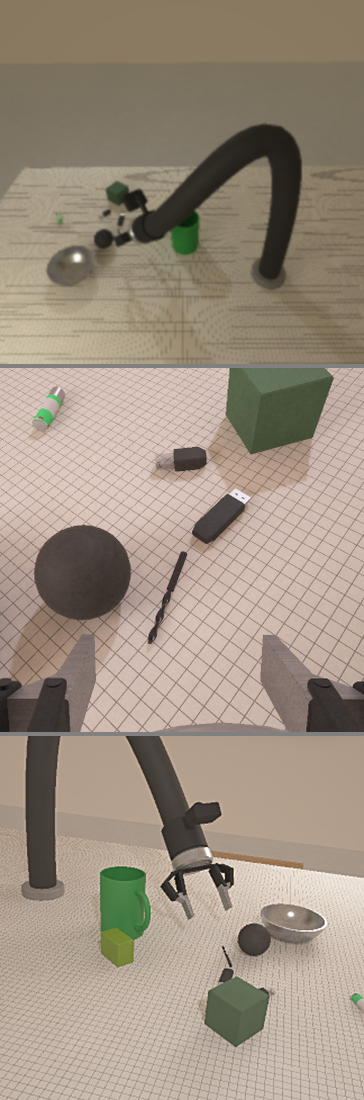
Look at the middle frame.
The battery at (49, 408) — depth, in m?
0.321 m
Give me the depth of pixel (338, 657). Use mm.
208 mm
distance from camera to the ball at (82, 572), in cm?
18.1 cm
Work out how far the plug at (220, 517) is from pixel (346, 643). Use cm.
11.0 cm
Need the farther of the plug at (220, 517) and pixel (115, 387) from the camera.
pixel (115, 387)
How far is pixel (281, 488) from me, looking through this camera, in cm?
27.6 cm
